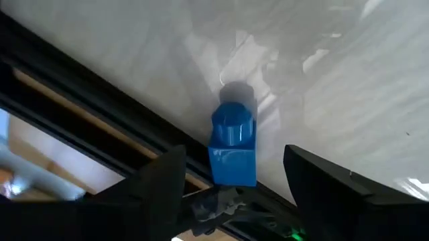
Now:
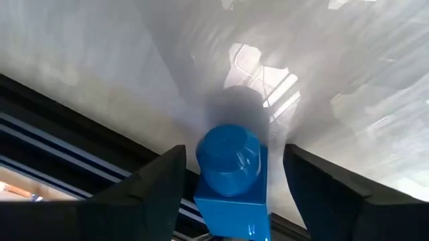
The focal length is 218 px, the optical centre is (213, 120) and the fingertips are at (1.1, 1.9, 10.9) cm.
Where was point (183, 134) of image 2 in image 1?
[193, 106]
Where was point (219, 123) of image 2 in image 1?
[224, 101]
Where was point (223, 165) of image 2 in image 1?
[229, 122]
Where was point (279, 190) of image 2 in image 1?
[262, 158]
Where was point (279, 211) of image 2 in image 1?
[262, 178]
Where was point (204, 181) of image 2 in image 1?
[215, 136]
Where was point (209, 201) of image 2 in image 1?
[218, 149]
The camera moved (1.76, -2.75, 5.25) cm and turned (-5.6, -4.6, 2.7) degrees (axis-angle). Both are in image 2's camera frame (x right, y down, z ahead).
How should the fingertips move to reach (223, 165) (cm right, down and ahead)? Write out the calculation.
Match in image 1: (229, 122)
Lens distortion: small
Without the rotation = (229, 122) rotated by (5.6, 4.6, -2.7) degrees = (246, 99)
Disparity in y = 99 - 165 = -66 px
Pixels from centre = 99 - 120 = -21 px
Depth = (focal length * move down - pixels from centre * move ahead) / disparity = (218 * (-2.75) - (-21) * 5.25) / (-66) = (-599.5 - (-110.25)) / (-66) = -489.25 / (-66) = 7.4 cm
Right of the camera = (x - centre x) * depth / focal length = (223 - 213) * 7.4 / 218 = 0.3 cm
Down from the camera = (y - centre y) * depth / focal length = (165 - 120) * 7.4 / 218 = 1.5 cm
From the fingertips = (right, down, depth) - fingertips = (0.3, 1.5, 7.4) - (1.1, 1.9, 10.9) = (-0.8, -0.4, -3.5) cm
Would closing now pinch that exact spot? maybe
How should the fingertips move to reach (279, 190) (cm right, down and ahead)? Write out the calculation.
Match in image 1: (262, 158)
Lens distortion: small
Without the rotation = (262, 158) rotated by (5.6, 4.6, -2.7) degrees = (281, 134)
Disparity in y = 134 - 190 = -56 px
Pixels from centre = 134 - 120 = 14 px
Depth = (focal length * move down - pixels from centre * move ahead) / disparity = (218 * (-2.75) - 14 * 5.25) / (-56) = (-599.5 - 73.5) / (-56) = -673 / (-56) = 12.0 cm
Right of the camera = (x - centre x) * depth / focal length = (279 - 213) * 12.0 / 218 = 3.6 cm
Down from the camera = (y - centre y) * depth / focal length = (190 - 120) * 12.0 / 218 = 3.9 cm
From the fingertips = (right, down, depth) - fingertips = (3.6, 3.9, 12.0) - (1.1, 1.9, 10.9) = (2.5, 2.0, 1.1) cm
Would closing now pinch that exact spot? no
